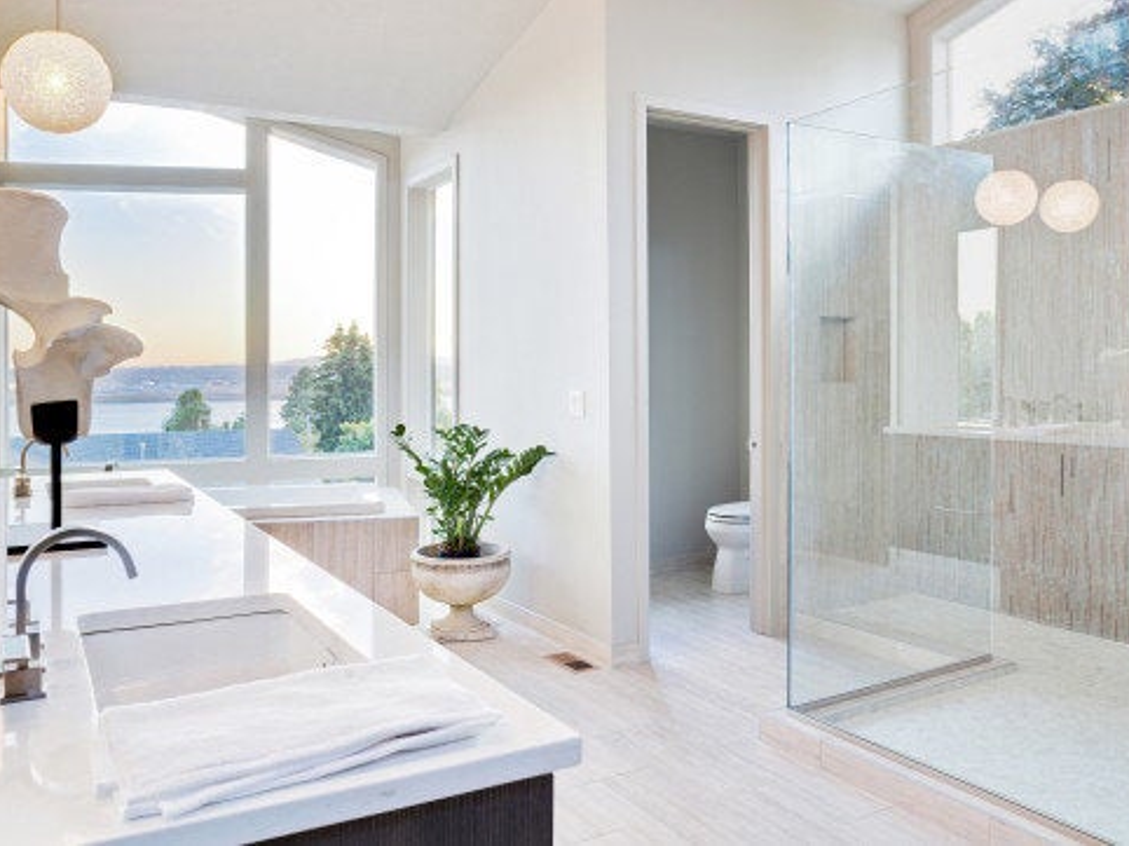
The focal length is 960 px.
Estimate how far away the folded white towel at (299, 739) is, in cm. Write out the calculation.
Opposite edges: (107, 769), (485, 701)
True size ≈ 34.2 cm
Size in pixels = √((485 - 107)² + (769 - 701)²) = 384 px
Distance = focal length × true size / size in pixels = 960 × 34.2 / 384 = 85.5 cm
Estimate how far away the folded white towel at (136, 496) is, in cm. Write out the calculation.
Opposite edges: (64, 498), (193, 494)
True size ≈ 34.6 cm
Size in pixels = √((193 - 64)² + (498 - 494)²) = 129 px
Distance = focal length × true size / size in pixels = 960 × 34.6 / 129 = 257.5 cm
